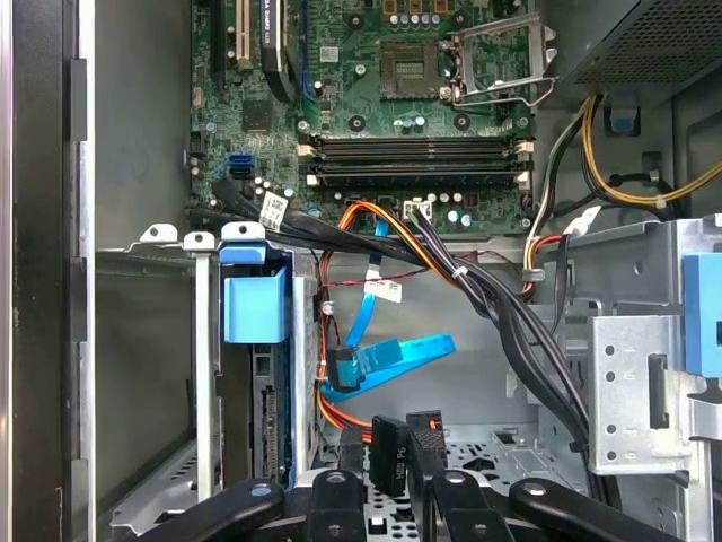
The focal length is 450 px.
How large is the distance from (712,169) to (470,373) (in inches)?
7.70

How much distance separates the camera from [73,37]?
0.555ft

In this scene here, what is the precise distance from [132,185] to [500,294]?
0.205 meters

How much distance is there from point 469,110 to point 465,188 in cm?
5.6

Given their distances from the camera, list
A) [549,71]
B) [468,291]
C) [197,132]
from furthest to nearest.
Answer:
[197,132] > [549,71] > [468,291]

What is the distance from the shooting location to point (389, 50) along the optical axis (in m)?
0.319

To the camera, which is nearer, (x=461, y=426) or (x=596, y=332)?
(x=596, y=332)

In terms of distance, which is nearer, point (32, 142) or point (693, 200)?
point (32, 142)

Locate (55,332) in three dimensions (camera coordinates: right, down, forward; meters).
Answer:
(-0.111, 0.021, 0.163)

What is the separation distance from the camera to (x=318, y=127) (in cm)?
32.1

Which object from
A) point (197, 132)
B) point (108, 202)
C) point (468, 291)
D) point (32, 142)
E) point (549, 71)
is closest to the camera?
point (32, 142)

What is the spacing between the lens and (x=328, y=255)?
0.883 ft

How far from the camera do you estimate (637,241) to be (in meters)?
0.195

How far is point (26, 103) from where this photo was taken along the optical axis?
16.5 centimetres

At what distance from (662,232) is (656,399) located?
0.066m

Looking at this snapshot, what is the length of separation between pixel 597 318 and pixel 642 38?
0.169 m

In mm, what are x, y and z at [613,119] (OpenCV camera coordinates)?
(187, -115, 325)

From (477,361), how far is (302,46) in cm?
25.5

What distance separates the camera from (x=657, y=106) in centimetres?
32.5

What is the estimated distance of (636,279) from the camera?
198mm

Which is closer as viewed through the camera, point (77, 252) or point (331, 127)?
point (77, 252)

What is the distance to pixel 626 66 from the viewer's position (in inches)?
10.45

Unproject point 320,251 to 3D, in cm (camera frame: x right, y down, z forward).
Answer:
(-2.3, -1.5, 27.6)
